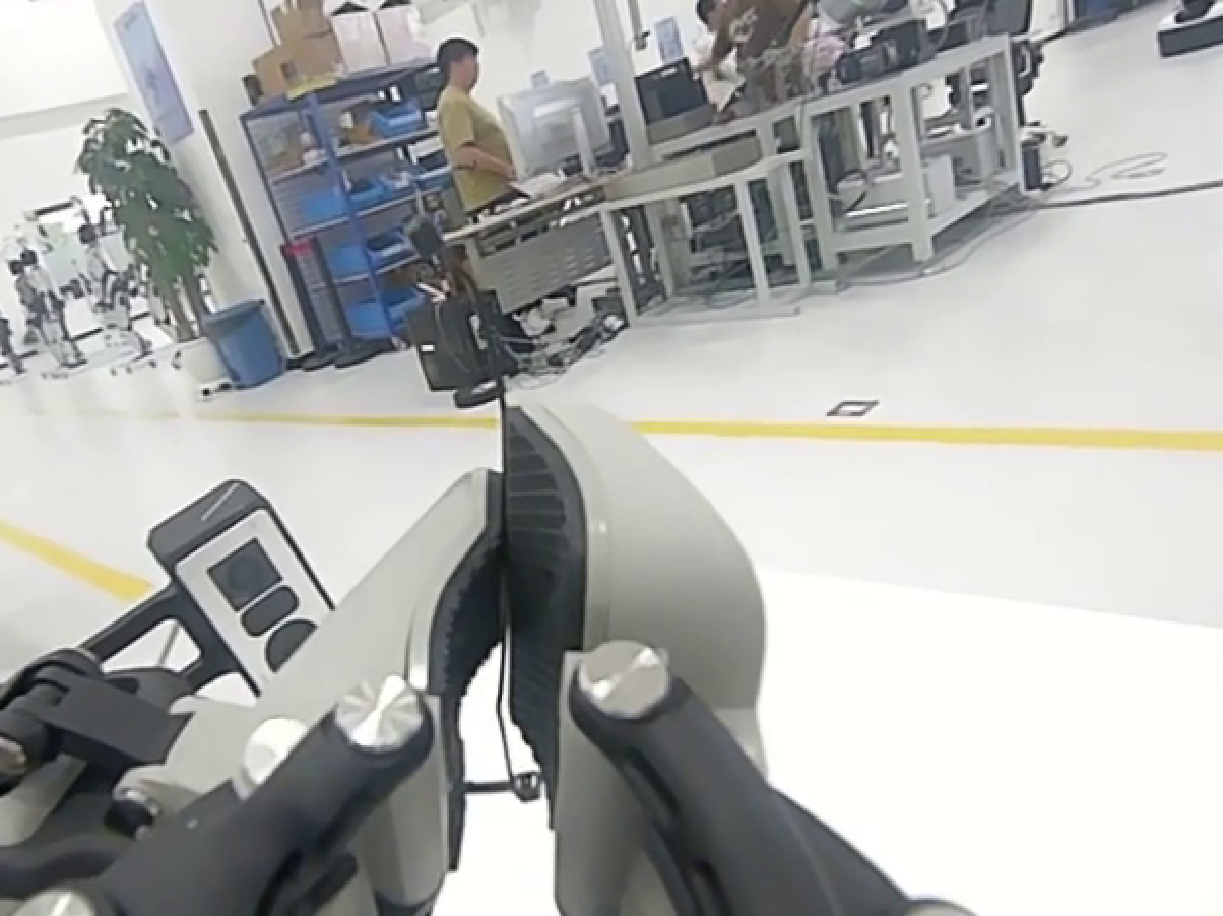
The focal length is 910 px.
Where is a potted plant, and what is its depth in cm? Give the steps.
Location: (126, 163)
Opposite edges: (97, 116), (207, 306)
Apparent span = sqrt((207 - 97)^2 + (306 - 116)^2) = 220 px
Physical span: about 129.3 cm
Depth = focal length * physical span / apparent span = 910 * 129.3 / 220 = 534.8 cm
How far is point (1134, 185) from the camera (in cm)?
397.5
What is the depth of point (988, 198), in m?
3.982
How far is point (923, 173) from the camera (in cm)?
377.5
